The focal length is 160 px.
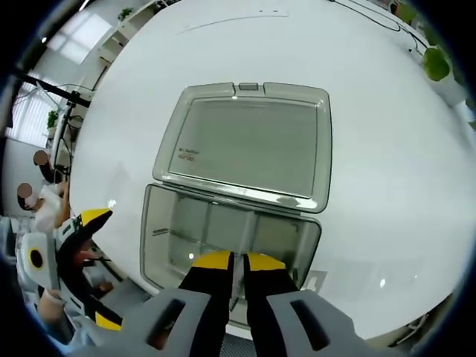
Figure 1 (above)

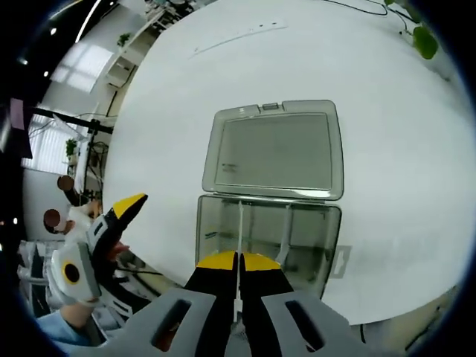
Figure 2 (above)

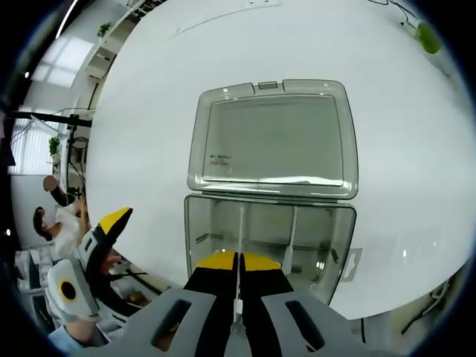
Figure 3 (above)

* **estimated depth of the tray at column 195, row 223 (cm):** 17.0
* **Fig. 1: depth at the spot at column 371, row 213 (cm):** 12.2
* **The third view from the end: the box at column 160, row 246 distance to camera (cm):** 16.8
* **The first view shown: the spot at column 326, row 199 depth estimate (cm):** 10.5
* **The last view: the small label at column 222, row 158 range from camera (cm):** 16.3
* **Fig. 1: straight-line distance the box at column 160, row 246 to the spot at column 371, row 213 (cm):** 25.0
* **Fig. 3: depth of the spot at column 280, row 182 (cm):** 14.0
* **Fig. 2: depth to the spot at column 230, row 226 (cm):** 22.4
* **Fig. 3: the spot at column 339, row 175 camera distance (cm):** 12.0
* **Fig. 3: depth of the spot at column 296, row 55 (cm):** 15.6
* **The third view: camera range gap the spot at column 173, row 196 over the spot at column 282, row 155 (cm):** 8.2
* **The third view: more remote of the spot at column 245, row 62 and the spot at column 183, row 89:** spot at column 183, row 89
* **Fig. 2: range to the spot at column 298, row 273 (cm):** 17.4
